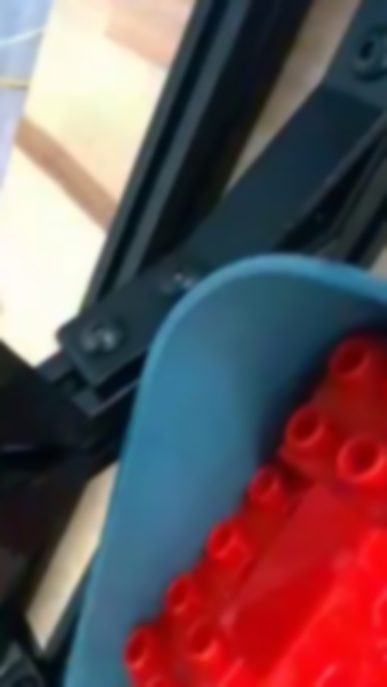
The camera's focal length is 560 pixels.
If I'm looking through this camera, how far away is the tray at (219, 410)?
In this image, the depth of the tray at (219, 410) is roughly 11.1cm.
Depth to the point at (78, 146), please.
Relative to the camera, the point at (78, 146) sits at a depth of 23.1cm.
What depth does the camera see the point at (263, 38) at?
The depth of the point at (263, 38) is 14.9cm.
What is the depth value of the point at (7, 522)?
The depth at the point at (7, 522) is 6.7cm.
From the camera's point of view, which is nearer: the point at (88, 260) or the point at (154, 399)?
Of the point at (88, 260) and the point at (154, 399), the shallower in depth is the point at (154, 399).
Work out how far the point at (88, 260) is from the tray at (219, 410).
The estimated distance from the tray at (219, 410) to the point at (88, 260) is 13.1cm.
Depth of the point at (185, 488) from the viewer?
The z-distance from the camera to the point at (185, 488) is 11.2cm.
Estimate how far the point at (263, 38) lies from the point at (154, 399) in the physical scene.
The Euclidean distance from the point at (154, 399) to the point at (263, 38) measures 10.2cm.
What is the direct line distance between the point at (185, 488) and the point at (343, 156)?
The 3D distance between the point at (185, 488) and the point at (343, 156) comes to 7.3cm.
